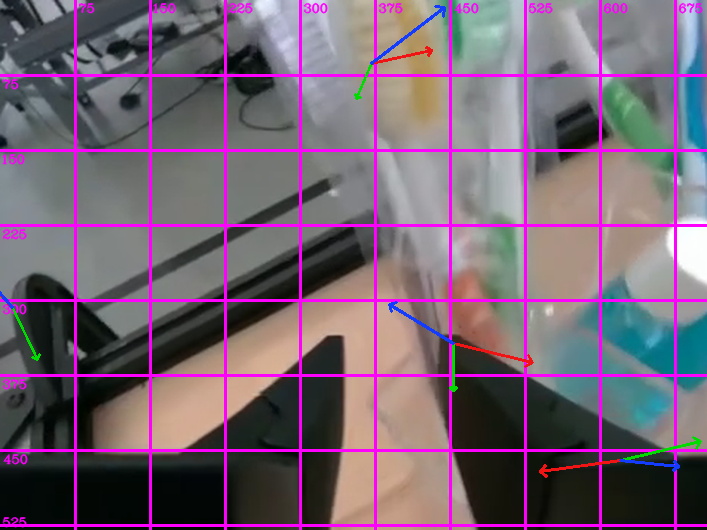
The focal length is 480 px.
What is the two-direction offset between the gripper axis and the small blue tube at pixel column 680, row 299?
Right by 7.7 cm / up by 0.6 cm.
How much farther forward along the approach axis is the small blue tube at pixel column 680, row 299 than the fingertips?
1.7 cm.
